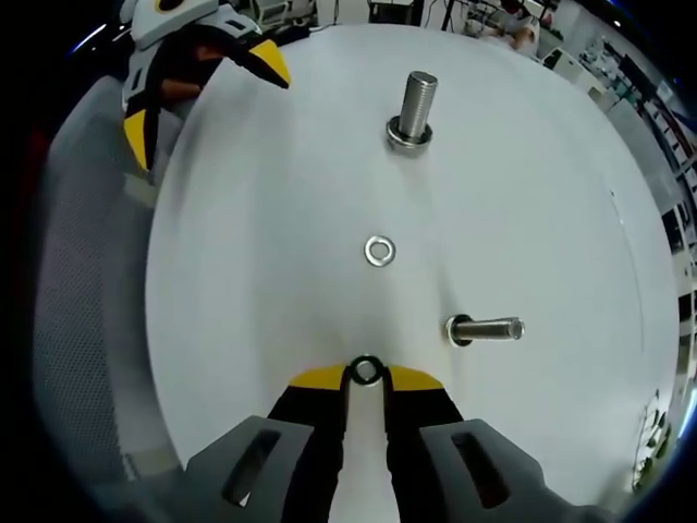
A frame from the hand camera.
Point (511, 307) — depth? 13.0 cm
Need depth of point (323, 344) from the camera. 12.5 cm
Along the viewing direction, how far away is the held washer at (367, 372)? 12.0 cm
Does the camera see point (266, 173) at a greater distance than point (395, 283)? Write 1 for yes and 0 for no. 1
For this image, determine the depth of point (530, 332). 12.5 cm
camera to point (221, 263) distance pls 13.8 cm
